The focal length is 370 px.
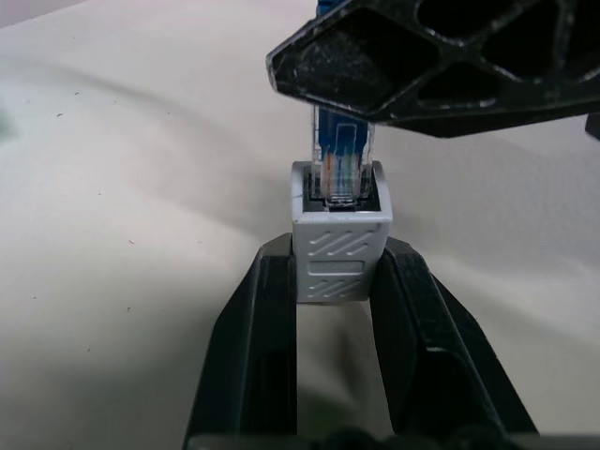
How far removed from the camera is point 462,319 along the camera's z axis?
2.64 inches

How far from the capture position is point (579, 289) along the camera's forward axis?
0.352 ft

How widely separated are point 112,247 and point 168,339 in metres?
0.038

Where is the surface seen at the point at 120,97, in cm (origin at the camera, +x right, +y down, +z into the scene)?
(-8.6, -6.1, 17.4)

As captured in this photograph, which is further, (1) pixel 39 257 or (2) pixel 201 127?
(2) pixel 201 127

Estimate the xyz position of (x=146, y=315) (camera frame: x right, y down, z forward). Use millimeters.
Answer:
(-41, 24, 98)

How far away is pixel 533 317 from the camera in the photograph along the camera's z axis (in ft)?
0.328

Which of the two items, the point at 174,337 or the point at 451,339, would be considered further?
the point at 174,337

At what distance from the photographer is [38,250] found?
0.111m

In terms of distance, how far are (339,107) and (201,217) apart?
0.076 metres

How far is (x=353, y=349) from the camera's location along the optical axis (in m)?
0.092

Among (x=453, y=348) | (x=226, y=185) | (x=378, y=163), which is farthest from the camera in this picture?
(x=226, y=185)

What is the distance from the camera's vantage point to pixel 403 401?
0.065 meters

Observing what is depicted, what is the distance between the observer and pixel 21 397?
0.271 feet

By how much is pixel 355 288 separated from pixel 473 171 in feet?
0.283

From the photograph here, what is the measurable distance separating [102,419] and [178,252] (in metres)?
0.048

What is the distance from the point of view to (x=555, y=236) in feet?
0.399

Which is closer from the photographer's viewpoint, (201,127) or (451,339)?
(451,339)

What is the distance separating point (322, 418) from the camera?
0.267 ft

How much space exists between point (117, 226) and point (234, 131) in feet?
0.212

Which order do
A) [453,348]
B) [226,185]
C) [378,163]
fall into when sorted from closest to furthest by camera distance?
[453,348] < [378,163] < [226,185]

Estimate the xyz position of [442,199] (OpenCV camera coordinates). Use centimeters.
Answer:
(5.1, -1.0, 13.2)

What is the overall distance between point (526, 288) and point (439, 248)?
0.027 meters
